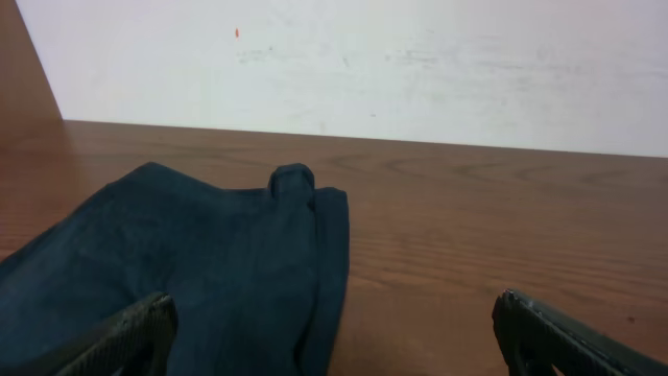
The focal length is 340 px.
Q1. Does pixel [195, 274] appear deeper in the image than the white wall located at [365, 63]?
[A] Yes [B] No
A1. [B]

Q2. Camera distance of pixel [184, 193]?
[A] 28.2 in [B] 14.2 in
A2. [B]

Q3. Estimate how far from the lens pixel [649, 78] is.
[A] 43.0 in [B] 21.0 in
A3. [B]

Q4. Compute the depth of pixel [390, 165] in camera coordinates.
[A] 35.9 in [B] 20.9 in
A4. [B]

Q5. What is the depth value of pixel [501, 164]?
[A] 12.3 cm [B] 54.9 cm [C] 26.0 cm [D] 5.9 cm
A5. [B]

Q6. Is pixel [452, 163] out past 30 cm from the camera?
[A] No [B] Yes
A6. [B]

